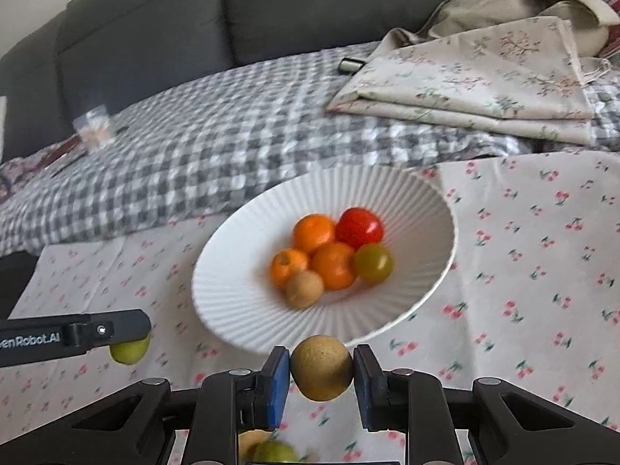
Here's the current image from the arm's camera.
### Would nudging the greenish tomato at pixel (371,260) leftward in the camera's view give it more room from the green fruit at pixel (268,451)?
no

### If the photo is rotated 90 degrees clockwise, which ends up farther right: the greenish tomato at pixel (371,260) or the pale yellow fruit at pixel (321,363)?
the greenish tomato

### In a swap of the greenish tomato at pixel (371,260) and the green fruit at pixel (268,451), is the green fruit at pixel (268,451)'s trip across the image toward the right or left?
right

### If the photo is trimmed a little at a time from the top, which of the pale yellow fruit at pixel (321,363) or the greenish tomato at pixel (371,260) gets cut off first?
the greenish tomato

